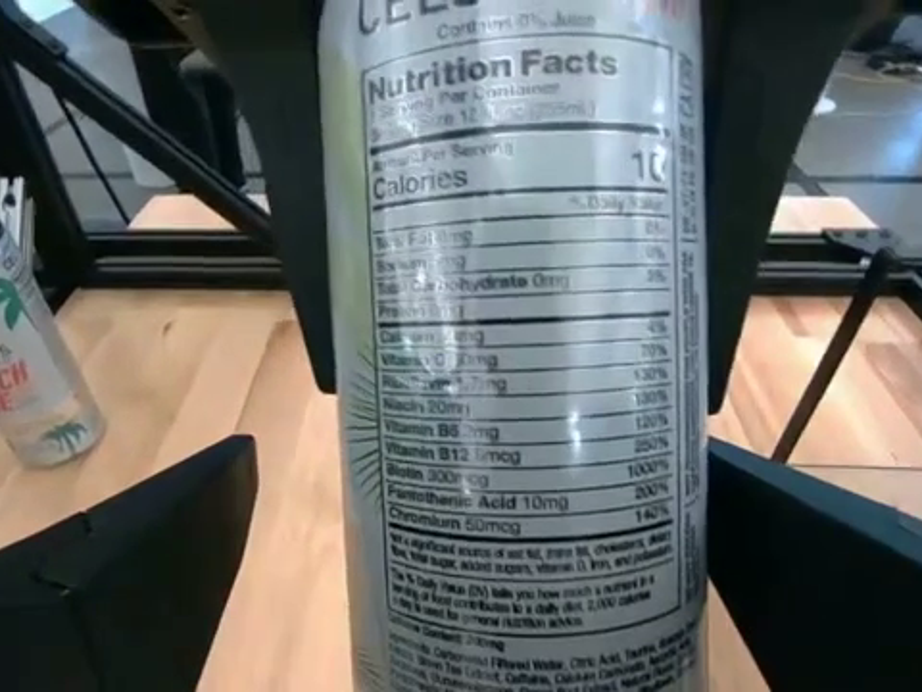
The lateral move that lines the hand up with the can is 0.3 cm right.
